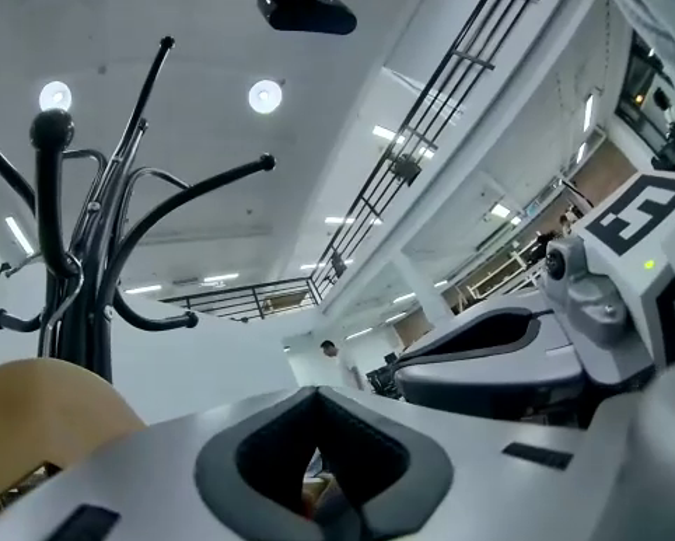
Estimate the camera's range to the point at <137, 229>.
149 millimetres.
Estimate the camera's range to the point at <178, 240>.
4853 millimetres.
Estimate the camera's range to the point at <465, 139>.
2536 millimetres.
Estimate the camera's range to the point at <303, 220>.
6122 millimetres.
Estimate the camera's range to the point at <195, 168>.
3797 millimetres.
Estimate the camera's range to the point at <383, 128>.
4310 millimetres.
